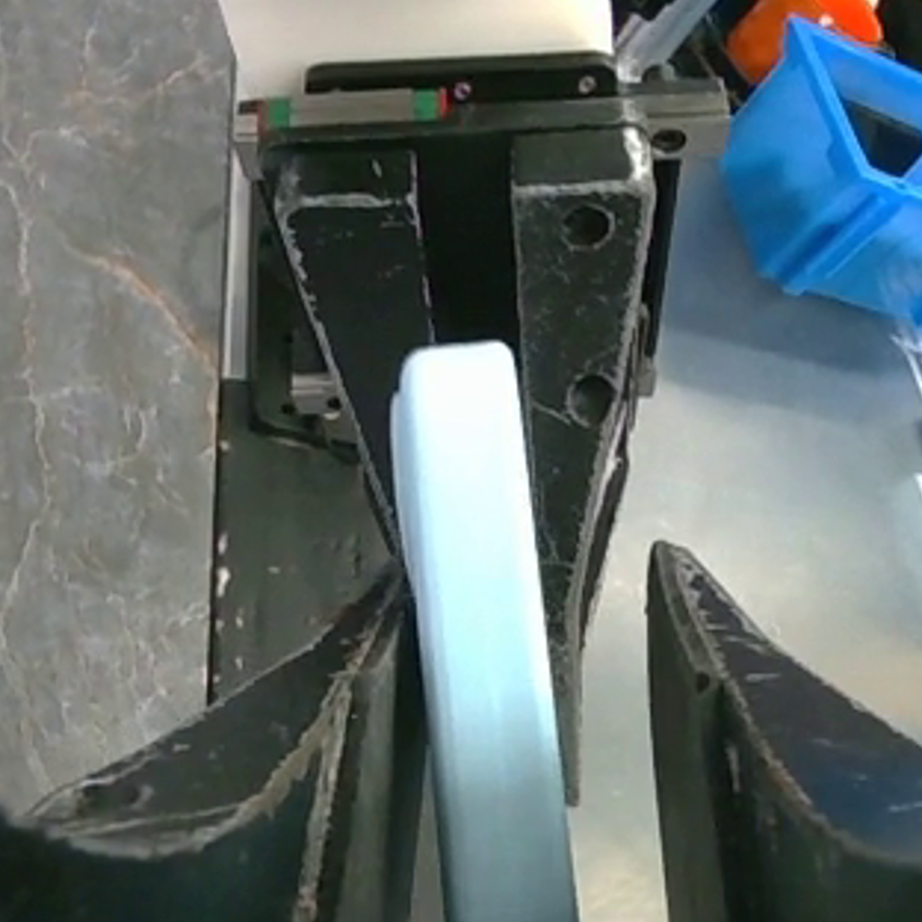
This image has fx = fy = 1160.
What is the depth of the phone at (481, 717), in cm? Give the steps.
Real span ~ 1.2 cm
Edges: (430, 723), (553, 709)
Apparent span = sqrt((553 - 430)**2 + (723 - 709)**2) = 124 px
Depth = focal length * real span / apparent span = 1160 * 1.2 / 124 = 11.2 cm
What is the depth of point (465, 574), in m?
0.112
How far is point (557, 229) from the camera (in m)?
0.176
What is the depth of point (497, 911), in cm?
10.3
